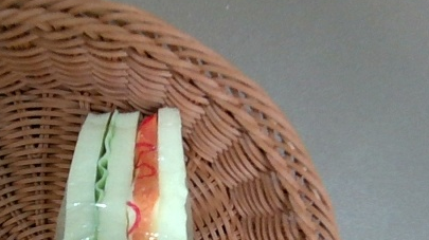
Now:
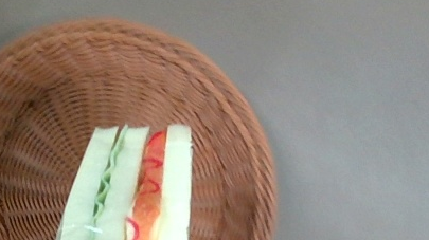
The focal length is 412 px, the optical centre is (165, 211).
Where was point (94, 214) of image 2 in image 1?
moved
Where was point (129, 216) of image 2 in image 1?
moved
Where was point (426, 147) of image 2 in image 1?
out of view
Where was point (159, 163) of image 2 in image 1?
moved
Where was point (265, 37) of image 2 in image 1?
[350, 92]
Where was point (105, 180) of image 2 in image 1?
moved
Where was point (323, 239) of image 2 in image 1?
out of view
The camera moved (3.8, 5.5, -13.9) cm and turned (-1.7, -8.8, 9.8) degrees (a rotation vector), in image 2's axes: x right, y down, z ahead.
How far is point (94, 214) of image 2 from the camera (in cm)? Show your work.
Match in image 1: it moved, so can't triangulate
Estimated depth ≈ 15.8 cm
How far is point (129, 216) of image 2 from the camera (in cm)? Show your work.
Match in image 1: it moved, so can't triangulate
Estimated depth ≈ 15.6 cm
